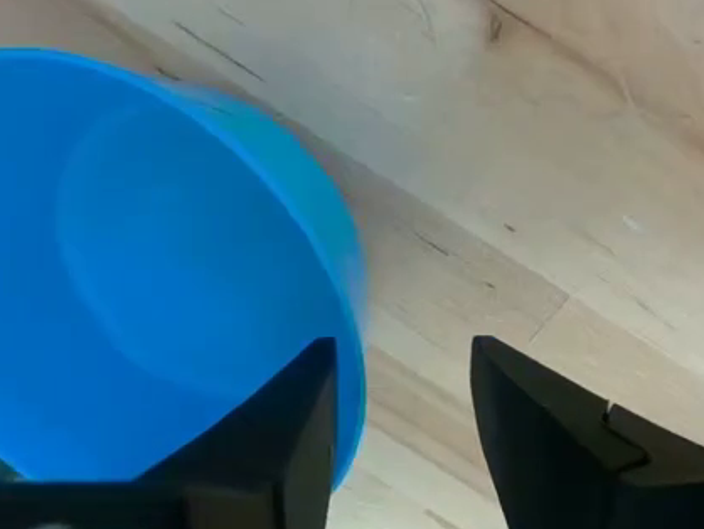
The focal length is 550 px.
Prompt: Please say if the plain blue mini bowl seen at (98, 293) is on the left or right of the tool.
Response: Left.

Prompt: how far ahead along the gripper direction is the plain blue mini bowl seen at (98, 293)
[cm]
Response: ~6.1cm.

